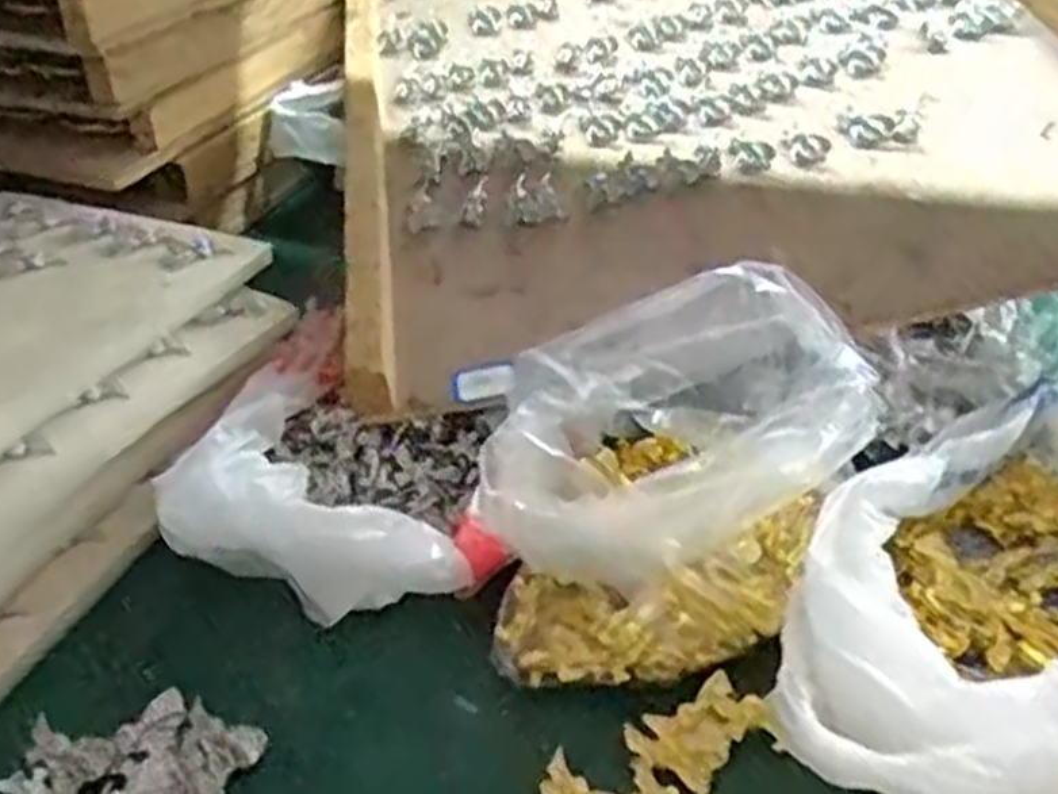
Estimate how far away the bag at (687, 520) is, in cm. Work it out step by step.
Opposite edges: (674, 285), (674, 679)
Physical size ≈ 14.0 cm
Size in the image = 679 - 285 = 394 px
Focal length ≈ 1060 px
Depth = focal length * physical size / size in the image = 1060 * 14.0 / 394 = 37.7 cm
